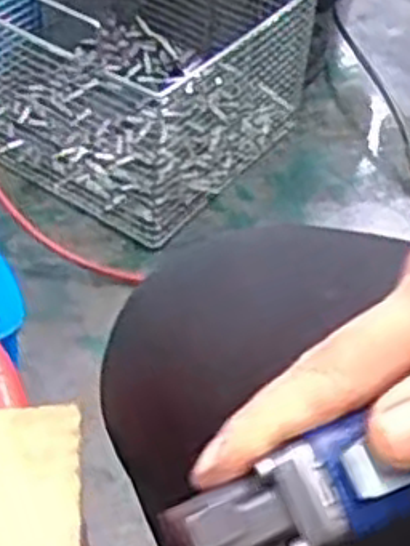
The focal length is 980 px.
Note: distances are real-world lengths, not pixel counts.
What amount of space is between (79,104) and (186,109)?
0.132 m

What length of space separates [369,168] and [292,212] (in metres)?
0.117

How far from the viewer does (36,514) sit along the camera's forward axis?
27.3cm

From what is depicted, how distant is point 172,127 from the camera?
1177mm

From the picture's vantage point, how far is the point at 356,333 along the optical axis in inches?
10.06

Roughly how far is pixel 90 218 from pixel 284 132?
0.279 meters

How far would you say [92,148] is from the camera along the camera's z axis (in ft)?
3.776

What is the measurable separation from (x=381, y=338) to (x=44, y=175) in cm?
91.1

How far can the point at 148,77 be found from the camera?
1.290 metres

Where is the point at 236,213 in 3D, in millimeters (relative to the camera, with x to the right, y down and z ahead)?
(35, -68, 1106)

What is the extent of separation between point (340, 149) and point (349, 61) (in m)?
0.192

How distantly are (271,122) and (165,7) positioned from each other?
218mm

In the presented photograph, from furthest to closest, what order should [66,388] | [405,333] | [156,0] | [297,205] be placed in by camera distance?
[156,0], [297,205], [66,388], [405,333]

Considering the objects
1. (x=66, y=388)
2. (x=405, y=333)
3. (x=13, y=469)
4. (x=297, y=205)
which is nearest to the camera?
(x=405, y=333)

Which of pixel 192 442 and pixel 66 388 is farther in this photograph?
pixel 66 388

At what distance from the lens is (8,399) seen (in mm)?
306

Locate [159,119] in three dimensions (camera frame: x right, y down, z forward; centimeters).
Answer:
(-5.6, -18.8, 118.1)

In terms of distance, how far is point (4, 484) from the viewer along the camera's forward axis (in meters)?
0.280

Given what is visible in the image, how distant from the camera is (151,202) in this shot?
1.096m

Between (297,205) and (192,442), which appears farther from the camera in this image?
(297,205)

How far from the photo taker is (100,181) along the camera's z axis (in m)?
1.120

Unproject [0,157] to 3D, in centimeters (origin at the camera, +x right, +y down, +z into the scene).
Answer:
(-24.0, -13.6, 114.1)

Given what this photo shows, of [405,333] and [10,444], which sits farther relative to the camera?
[10,444]
